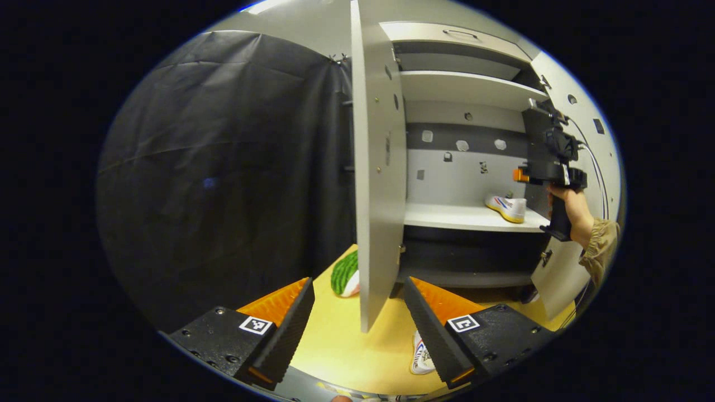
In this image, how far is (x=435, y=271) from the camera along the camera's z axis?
45.7cm

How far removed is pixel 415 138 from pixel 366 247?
0.497 m

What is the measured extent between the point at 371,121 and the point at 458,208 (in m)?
0.451

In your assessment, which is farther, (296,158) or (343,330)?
(296,158)

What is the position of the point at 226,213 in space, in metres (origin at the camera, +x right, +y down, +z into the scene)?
(-0.397, 0.031, 0.437)

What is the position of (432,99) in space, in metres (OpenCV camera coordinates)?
(0.248, -0.395, 0.459)

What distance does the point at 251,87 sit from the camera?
1.342 ft

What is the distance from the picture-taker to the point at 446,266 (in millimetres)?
470

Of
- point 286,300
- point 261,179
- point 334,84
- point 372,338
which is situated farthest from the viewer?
point 334,84

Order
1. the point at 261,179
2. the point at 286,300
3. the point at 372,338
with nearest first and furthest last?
the point at 286,300 < the point at 372,338 < the point at 261,179

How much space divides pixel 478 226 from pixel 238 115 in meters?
0.767

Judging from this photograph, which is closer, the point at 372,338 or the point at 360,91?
the point at 360,91

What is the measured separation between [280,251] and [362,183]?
1.937 feet

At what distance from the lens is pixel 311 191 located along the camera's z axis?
0.789 metres

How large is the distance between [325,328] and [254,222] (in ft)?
1.484

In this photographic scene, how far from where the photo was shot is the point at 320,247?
2.834ft

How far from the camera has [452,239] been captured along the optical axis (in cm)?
57.8

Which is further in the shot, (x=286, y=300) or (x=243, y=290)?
(x=243, y=290)

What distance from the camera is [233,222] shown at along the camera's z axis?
0.459 metres

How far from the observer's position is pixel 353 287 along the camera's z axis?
0.559 m

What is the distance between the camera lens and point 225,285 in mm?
409

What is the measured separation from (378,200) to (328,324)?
0.495 metres

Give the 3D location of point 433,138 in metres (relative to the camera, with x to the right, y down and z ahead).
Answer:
(0.255, -0.250, 0.522)
